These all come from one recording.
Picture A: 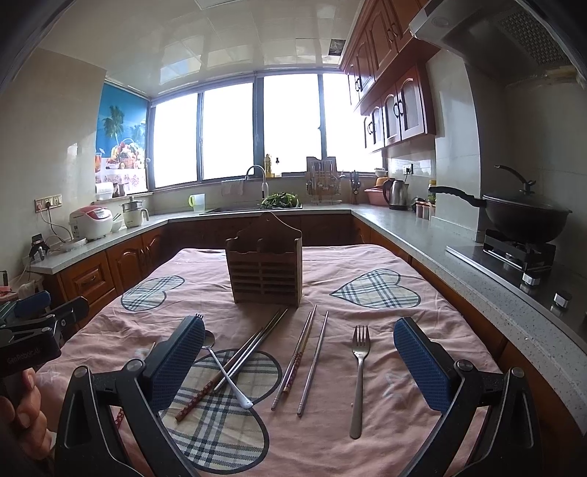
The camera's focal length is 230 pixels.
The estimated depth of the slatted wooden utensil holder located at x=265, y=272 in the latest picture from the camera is 437 mm.
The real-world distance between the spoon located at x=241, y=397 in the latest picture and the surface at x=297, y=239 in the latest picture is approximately 288 mm.
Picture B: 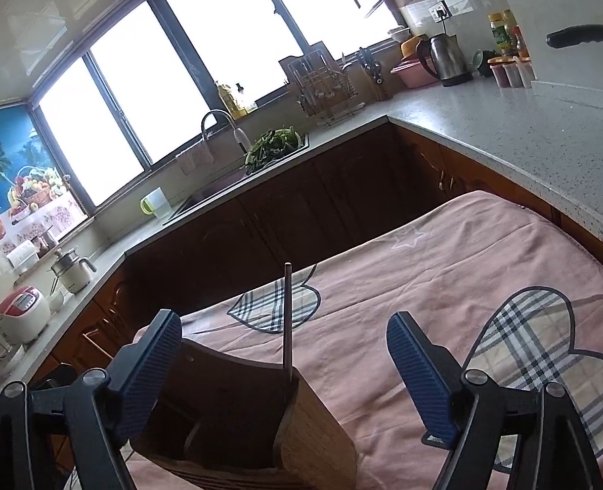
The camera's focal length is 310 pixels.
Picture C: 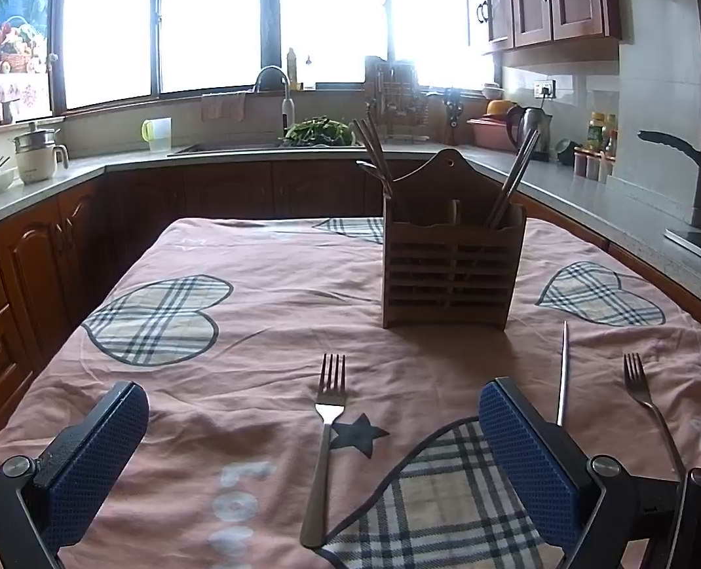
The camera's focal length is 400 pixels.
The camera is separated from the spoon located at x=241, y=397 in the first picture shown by 226 mm.
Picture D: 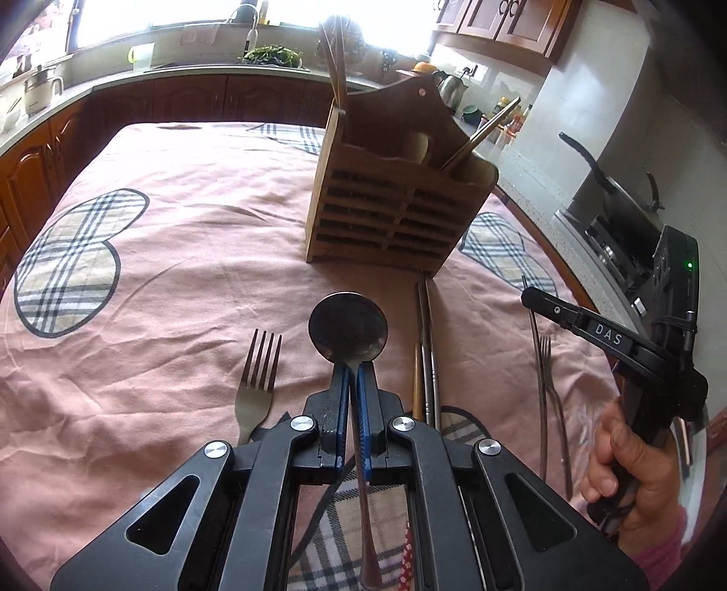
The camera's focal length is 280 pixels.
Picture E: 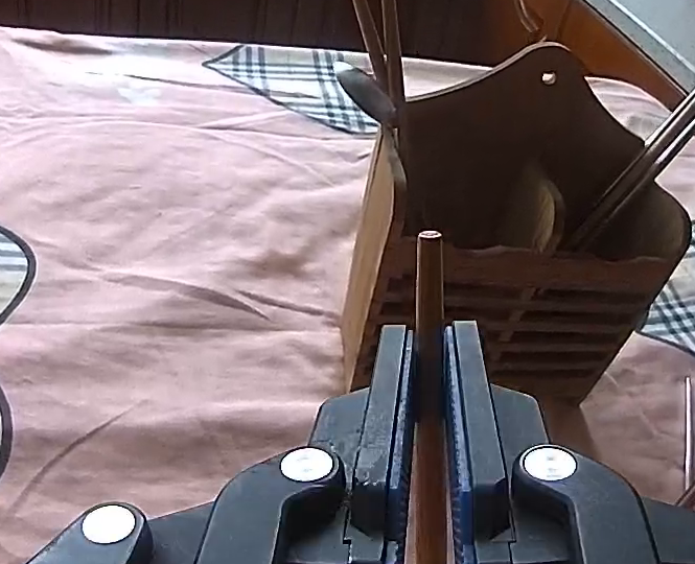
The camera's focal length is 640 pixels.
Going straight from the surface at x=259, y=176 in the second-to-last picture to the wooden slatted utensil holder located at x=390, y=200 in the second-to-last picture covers 202 mm.
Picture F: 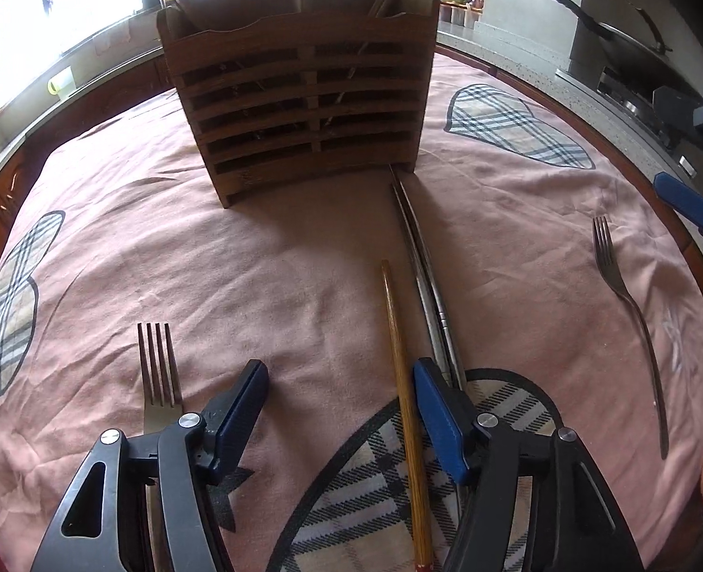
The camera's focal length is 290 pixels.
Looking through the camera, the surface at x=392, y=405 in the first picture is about 201 mm away.
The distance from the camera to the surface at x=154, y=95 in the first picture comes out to 1818 mm.
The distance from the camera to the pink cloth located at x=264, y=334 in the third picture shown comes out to 402 mm.
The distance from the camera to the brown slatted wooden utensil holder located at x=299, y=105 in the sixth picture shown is 138 mm.
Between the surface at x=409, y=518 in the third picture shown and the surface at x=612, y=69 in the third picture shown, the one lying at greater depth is the surface at x=612, y=69 in the third picture shown.
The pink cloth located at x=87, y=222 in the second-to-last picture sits 389 mm from the camera.
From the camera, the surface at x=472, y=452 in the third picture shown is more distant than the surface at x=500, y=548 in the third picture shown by 75 mm.
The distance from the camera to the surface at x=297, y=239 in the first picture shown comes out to 424 mm.
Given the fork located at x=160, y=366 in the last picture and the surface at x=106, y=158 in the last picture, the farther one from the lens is the surface at x=106, y=158 in the last picture.
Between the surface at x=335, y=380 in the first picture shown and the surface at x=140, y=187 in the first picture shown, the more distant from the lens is the surface at x=140, y=187 in the first picture shown.
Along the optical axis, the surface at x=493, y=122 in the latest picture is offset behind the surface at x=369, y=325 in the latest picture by 126 mm.
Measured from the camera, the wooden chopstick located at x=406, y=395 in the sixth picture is 112 mm away.
